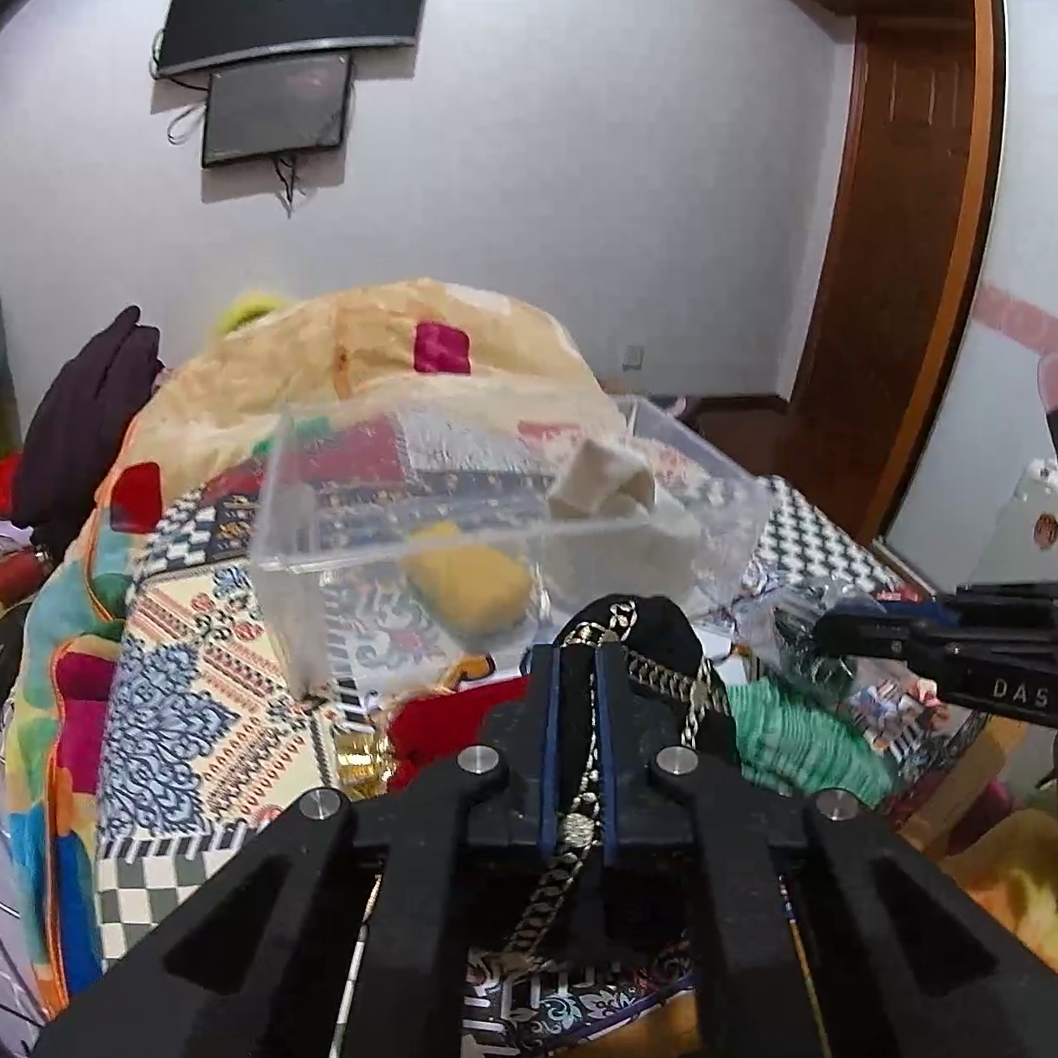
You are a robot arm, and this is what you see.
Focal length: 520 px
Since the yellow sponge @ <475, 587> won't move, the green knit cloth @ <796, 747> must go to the left in the image to meet it.
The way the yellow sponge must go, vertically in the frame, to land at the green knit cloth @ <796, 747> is down.
